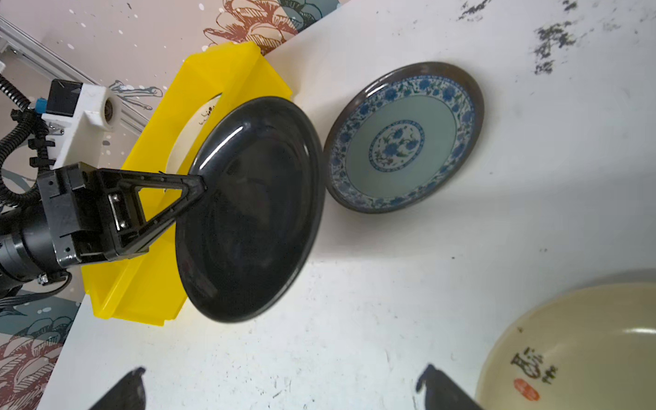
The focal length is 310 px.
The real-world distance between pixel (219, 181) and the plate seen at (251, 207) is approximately 4.3cm.
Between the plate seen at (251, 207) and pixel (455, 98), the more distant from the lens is pixel (455, 98).
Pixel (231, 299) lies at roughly 20.7cm from the camera.
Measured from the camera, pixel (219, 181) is 25.1cm away.
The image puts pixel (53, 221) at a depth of 18.9cm.
